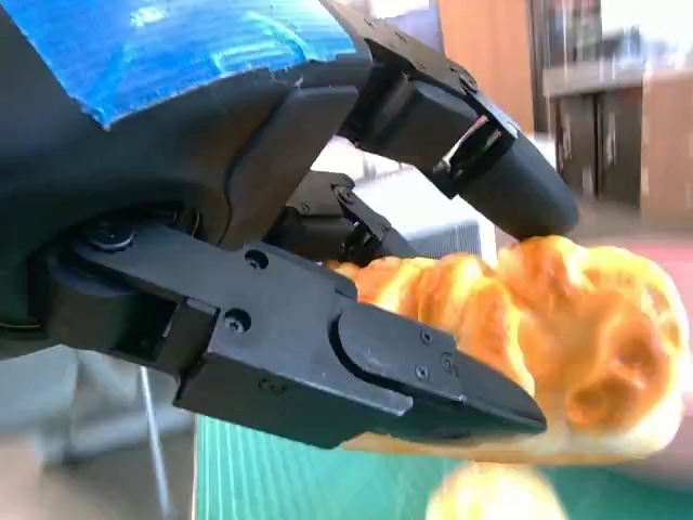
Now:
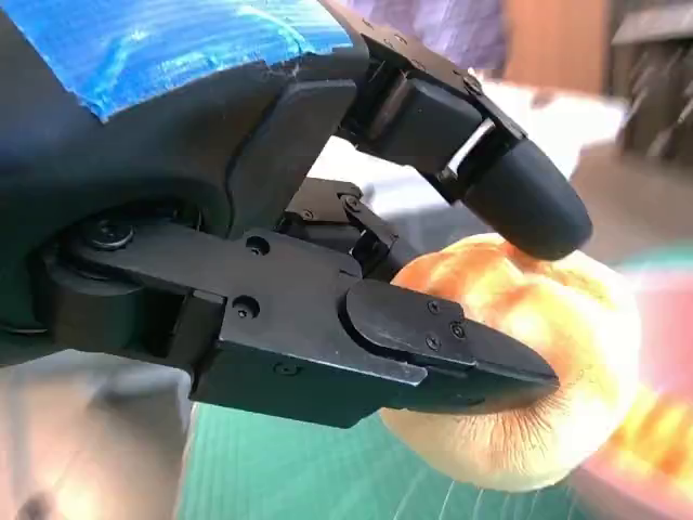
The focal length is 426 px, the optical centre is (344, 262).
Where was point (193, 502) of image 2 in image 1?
[213, 485]
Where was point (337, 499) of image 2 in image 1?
[352, 463]
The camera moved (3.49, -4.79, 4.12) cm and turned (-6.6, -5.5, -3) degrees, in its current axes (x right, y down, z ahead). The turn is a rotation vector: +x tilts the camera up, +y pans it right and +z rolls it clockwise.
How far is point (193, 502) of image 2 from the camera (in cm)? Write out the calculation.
In image 1: (213, 485)
Lens distortion: small
With the camera's turn undone = (213, 485) rotated by (6.6, 5.5, 3) degrees = (253, 416)
Disparity in y = 416 − 502 = -86 px
Pixels from centre = 416 − 262 = 154 px
Depth = (focal length × move down − pixels from centre × move ahead) / disparity = (426 × (-4.79) − 154 × 4.12) / (-86) = (-2040.54 − 634.48) / (-86) = -2675.02 / (-86) = 31.1 cm
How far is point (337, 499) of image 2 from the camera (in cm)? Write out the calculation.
In image 1: (352, 463)
Lens distortion: small
With the camera's turn undone = (352, 463) rotated by (6.6, 5.5, 3) degrees = (383, 408)
Disparity in y = 408 − 499 = -91 px
Pixels from centre = 408 − 262 = 146 px
Depth = (focal length × move down − pixels from centre × move ahead) / disparity = (426 × (-4.79) − 146 × 4.12) / (-91) = (-2040.54 − 601.52) / (-91) = -2642.06 / (-91) = 29.0 cm
